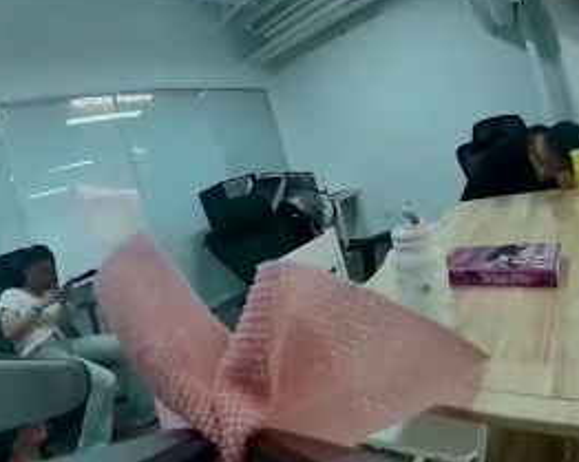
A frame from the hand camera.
Operator: Am I right that point (x=9, y=144) is closer to the camera than the pink cloth located at (x=281, y=334), or not?
Robot: no
Operator: Estimate the distance that separates point (x=9, y=144) and the pink cloth located at (x=281, y=334). Use m. No need to be exact. Leave out the unit.
Robot: 3.1
Operator: What's the camera's distance to point (x=502, y=401)? Use m. No need to be exact. Leave out the unit.
Robot: 0.3
Operator: Could you estimate how far point (x=7, y=189) is from the camera? Use m. No need to be exact. Leave out the unit.
Robot: 2.0
Operator: Figure out whether point (x=74, y=149) or point (x=425, y=91) is nearer the camera.
Robot: point (x=74, y=149)
Operator: Along the viewing direction, how far away is point (x=160, y=166)? Use m. No need to be exact. Leave out the unit.
Robot: 3.2
Operator: how far away is point (x=7, y=189) from point (x=74, y=149)
Use m. No need to be exact. Leave out the unit.
Robot: 0.7
Operator: What's the camera depth reading for point (x=197, y=268)? Use m. No need to be exact. Leave out the unit.
Robot: 3.3
